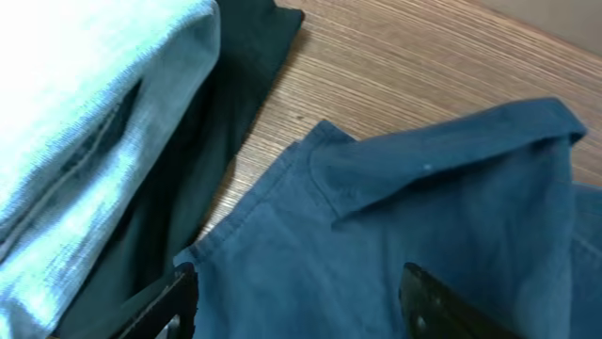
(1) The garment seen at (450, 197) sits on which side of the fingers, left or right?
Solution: Right
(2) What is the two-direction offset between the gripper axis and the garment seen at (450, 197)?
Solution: Right 10.6 cm, down 4.0 cm
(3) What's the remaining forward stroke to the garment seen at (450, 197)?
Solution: ~11.5 cm
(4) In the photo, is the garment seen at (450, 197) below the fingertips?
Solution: No
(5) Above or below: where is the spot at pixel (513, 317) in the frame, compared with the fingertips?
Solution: Below
